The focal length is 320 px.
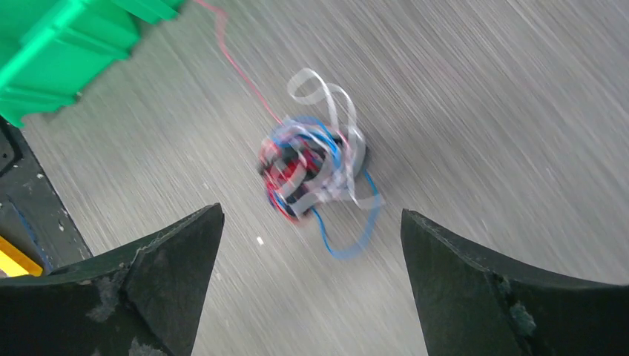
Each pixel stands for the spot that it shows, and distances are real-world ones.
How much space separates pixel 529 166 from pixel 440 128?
0.076 m

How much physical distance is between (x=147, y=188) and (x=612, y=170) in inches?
16.82

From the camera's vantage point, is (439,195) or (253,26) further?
(253,26)

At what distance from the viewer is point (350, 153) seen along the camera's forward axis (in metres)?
0.250

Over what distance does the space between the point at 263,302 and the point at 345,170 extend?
16.9cm

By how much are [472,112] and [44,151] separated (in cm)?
47.5

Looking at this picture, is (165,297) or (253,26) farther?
(253,26)

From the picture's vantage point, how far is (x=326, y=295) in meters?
0.306

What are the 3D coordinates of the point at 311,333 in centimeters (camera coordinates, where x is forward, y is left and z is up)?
(31.1, 0.4, -15.0)

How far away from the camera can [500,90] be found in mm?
262

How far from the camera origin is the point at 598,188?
0.248 metres

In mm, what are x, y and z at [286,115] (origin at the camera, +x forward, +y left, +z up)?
(308, 28, 61)

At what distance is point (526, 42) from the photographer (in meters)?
0.256

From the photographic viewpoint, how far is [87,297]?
63 millimetres

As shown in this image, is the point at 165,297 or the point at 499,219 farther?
the point at 499,219

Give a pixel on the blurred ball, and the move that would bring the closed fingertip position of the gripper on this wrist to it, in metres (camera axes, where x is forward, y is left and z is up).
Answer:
(311,170), offset (0.092, 0.000, 0.024)

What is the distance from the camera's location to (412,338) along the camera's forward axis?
0.288 m

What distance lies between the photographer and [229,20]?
318 mm
